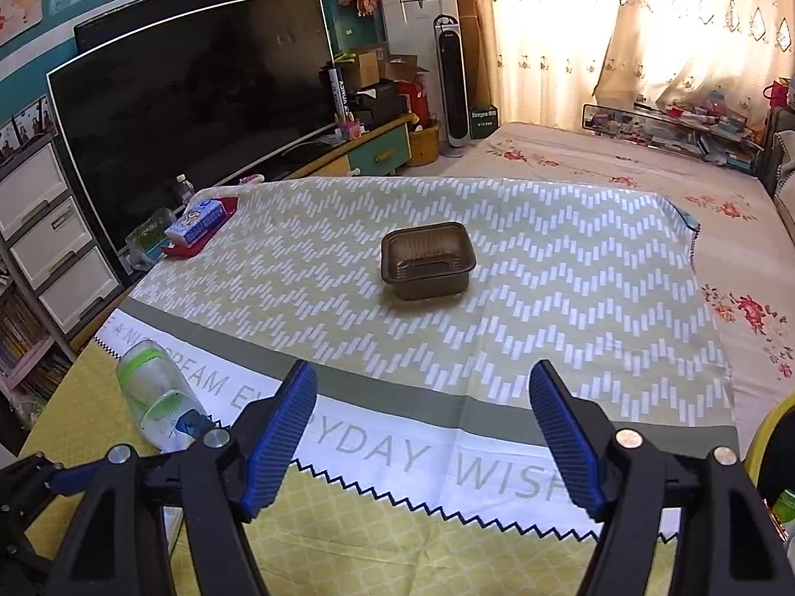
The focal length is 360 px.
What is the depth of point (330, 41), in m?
1.881
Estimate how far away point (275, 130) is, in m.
1.645
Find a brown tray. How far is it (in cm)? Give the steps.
Position in the image: (429, 259)
Edge pixels: (380, 268), (475, 255)
Size in the image = sqrt((475 - 380)**2 + (268 - 255)**2) = 96 px
True size ~ 7.4 cm
Depth = focal length * true size / size in the image = 360 * 7.4 / 96 = 27.8 cm
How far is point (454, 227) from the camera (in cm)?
30.3
